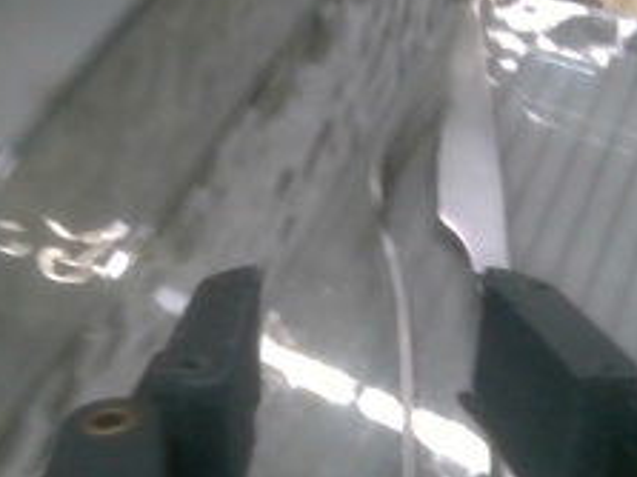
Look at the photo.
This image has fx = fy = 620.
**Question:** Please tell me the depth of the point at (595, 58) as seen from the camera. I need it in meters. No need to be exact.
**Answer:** Around 0.24m

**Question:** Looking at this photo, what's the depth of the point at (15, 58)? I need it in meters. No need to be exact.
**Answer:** Around 0.26m

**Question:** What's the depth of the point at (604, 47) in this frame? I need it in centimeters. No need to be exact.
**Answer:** Around 24cm

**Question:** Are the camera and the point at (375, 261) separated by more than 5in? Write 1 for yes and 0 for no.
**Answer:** 1

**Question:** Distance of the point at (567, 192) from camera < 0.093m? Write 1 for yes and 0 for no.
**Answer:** 0

